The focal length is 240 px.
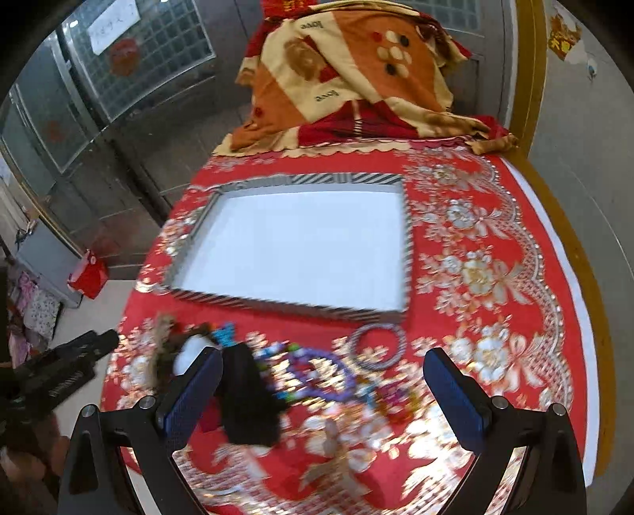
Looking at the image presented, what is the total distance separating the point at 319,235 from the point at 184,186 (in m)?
1.021

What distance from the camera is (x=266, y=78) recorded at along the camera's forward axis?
1.493 ft

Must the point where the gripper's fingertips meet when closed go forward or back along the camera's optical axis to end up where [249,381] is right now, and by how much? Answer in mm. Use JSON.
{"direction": "forward", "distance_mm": 86}

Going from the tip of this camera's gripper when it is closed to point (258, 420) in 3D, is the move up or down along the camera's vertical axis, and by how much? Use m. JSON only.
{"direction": "down", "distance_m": 0.096}

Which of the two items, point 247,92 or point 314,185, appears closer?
point 314,185

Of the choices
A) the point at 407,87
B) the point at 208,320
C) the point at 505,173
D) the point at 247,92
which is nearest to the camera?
the point at 208,320

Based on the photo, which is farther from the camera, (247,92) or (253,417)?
(247,92)

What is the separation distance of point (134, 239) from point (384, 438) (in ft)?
5.980

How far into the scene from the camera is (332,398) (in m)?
0.222

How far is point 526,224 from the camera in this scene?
0.290m

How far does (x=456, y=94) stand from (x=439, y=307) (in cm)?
74.7

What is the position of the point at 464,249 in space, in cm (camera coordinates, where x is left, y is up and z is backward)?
(-19.9, 4.4, -29.1)

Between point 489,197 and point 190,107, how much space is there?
97.7 cm

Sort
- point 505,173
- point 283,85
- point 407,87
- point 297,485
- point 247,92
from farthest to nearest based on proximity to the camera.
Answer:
point 247,92 > point 283,85 > point 407,87 > point 505,173 > point 297,485

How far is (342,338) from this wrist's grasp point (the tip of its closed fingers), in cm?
13.8

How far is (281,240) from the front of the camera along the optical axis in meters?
0.350

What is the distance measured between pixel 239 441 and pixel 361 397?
133 mm

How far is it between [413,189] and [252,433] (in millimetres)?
410

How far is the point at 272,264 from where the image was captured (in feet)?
1.081

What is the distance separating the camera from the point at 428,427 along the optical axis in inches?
7.63

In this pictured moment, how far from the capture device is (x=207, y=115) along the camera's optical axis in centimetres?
68.2

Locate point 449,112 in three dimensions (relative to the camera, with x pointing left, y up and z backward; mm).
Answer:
(-365, 477, -495)

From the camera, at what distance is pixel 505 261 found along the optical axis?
0.268 m

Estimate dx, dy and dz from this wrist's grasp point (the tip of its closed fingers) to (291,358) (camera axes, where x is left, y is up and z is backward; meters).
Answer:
(0.032, -0.047, -0.124)

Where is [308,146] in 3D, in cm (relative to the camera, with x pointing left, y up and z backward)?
(2.6, 30.3, -49.0)

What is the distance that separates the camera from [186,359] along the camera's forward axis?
0.188 m

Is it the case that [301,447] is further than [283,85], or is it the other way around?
[283,85]
